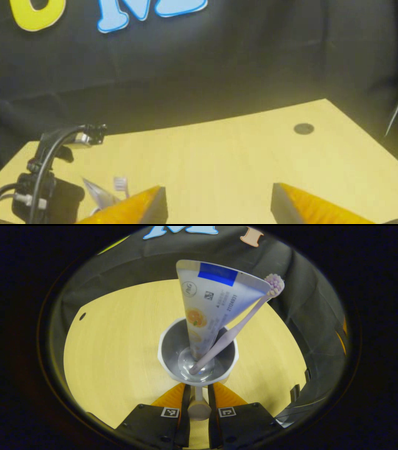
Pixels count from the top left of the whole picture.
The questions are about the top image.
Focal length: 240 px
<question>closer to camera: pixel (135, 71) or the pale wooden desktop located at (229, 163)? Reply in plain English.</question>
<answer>the pale wooden desktop located at (229, 163)</answer>
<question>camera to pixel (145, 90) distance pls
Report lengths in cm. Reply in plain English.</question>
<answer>Its depth is about 73.6 centimetres.</answer>
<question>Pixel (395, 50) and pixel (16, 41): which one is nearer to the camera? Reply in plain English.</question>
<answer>It looks like pixel (395, 50) is nearer.</answer>
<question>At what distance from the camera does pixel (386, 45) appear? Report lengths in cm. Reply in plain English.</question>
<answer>48.0 centimetres or so.</answer>
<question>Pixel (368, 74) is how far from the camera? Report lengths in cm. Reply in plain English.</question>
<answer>Estimated at 54.3 centimetres.</answer>
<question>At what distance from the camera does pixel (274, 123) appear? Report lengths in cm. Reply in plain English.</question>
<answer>63.1 centimetres from the camera.</answer>
